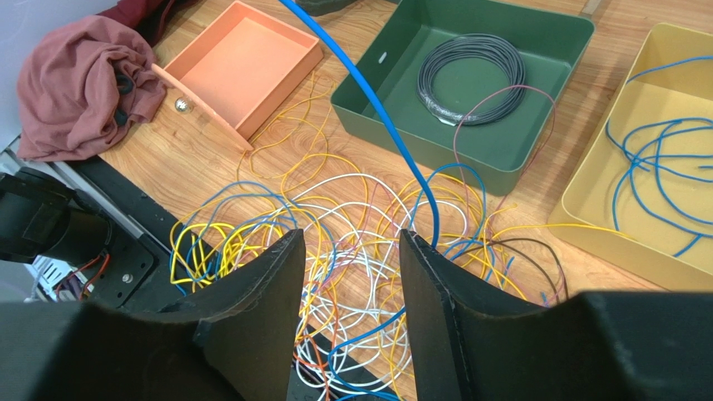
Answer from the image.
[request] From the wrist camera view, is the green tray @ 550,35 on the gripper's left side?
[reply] No
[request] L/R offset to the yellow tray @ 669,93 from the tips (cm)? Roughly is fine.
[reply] Right by 31 centimetres
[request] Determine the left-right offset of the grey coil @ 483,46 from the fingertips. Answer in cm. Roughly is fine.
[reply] Right by 15 centimetres
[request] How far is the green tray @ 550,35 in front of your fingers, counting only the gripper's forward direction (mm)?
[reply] 288 millimetres
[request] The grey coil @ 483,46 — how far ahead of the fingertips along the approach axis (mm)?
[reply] 319 millimetres
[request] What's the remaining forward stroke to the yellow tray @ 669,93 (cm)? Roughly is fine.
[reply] 22 centimetres
